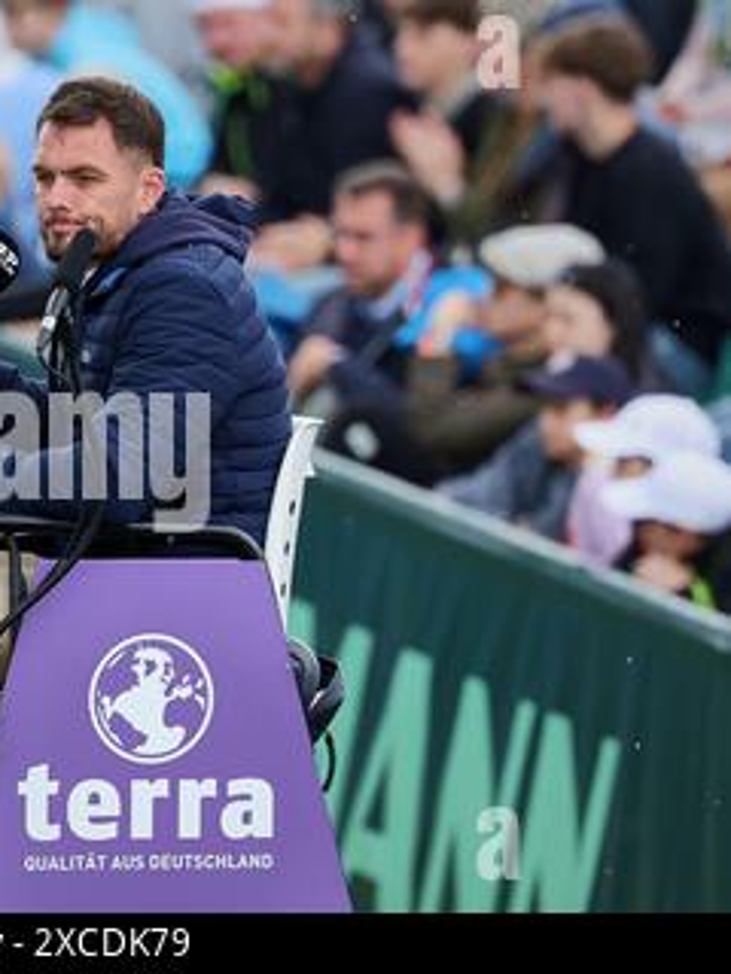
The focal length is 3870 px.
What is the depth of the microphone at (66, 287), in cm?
677.7
